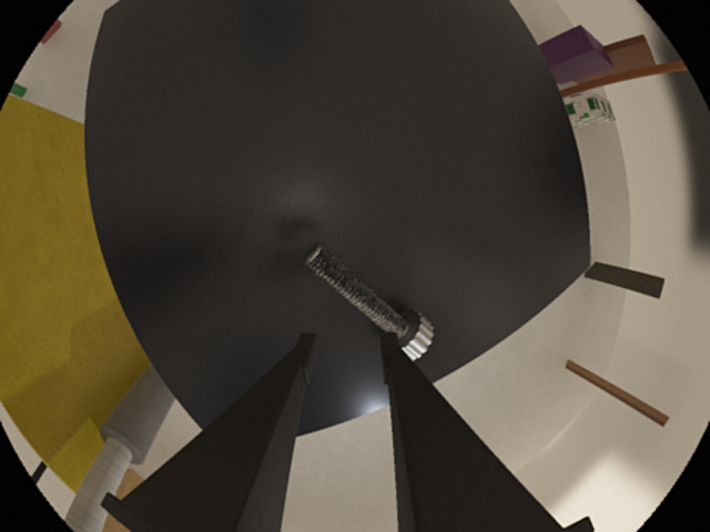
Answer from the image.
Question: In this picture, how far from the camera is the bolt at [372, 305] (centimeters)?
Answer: Roughly 19 centimetres.

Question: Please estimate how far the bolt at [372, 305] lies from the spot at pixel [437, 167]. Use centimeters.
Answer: Approximately 15 centimetres.

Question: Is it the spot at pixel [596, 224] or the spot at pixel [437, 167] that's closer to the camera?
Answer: I'd say the spot at pixel [437, 167].

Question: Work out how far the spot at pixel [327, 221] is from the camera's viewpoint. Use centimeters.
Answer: Roughly 20 centimetres.

